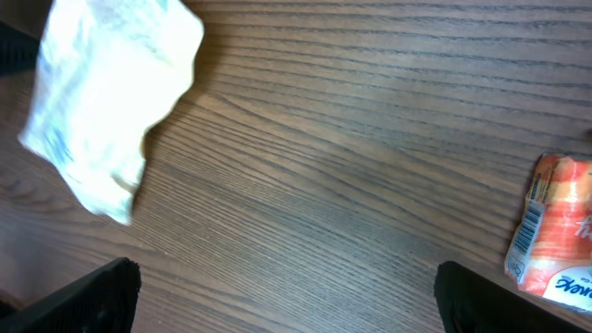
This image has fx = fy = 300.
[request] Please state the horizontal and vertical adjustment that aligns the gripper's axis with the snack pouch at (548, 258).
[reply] Shift 0.130 m to the right and 0.035 m down.
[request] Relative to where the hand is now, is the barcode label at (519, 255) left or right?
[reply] Pretty sure it's right.
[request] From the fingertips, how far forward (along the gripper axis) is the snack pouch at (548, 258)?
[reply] Roughly 0.047 m.
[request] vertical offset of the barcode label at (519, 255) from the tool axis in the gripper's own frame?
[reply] Move the gripper 0.044 m down.
